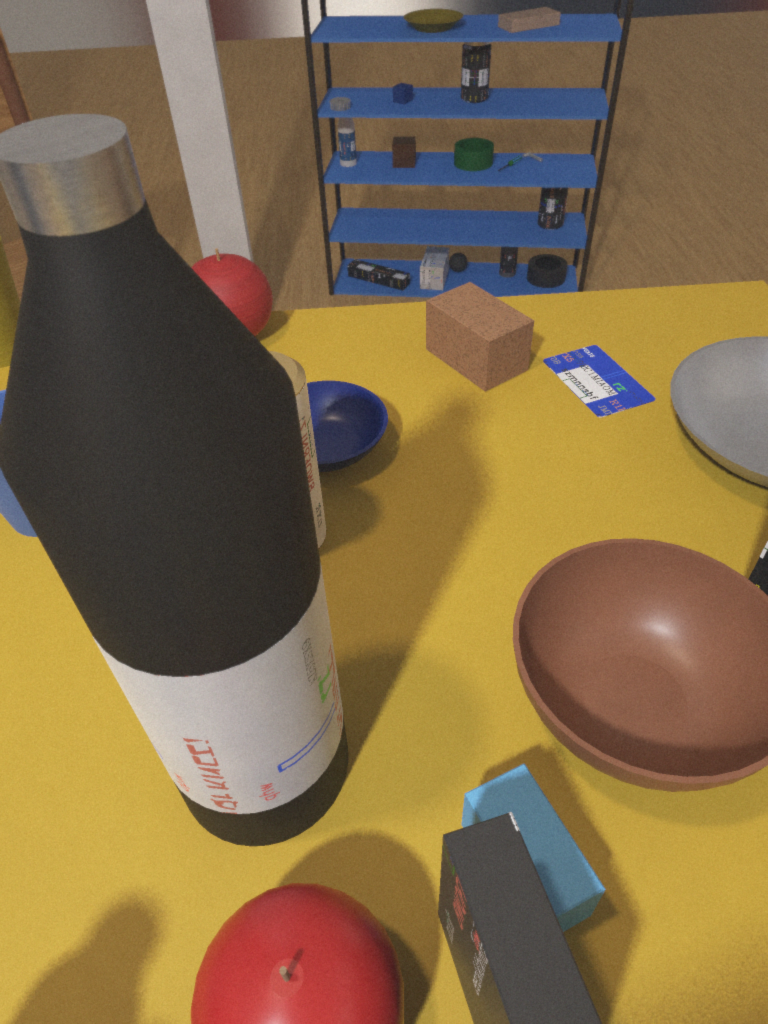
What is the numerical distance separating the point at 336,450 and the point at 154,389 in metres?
0.370

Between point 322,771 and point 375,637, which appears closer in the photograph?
point 322,771

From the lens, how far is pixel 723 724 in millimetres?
384

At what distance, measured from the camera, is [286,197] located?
2681 mm

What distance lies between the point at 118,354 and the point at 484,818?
25.3 cm

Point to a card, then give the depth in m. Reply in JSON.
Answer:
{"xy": [598, 381], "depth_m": 0.607}

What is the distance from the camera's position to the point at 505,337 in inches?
22.73

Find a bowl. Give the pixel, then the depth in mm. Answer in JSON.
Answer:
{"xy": [648, 663], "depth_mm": 418}

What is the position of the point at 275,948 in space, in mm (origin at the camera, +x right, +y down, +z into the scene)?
(-39, 156, 264)

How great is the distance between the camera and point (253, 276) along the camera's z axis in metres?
0.624

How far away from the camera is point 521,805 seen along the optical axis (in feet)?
1.086

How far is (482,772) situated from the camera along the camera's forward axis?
38.2cm

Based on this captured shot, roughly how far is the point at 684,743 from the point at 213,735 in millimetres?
247

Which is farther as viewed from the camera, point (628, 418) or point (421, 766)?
point (628, 418)

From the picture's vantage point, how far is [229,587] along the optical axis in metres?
0.224

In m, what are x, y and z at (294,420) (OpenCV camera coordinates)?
(-0.027, -0.027, 0.221)

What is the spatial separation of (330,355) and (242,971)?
19.25 inches

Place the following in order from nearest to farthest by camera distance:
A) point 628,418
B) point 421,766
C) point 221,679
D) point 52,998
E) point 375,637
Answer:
point 221,679
point 52,998
point 421,766
point 375,637
point 628,418

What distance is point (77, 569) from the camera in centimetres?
21.5
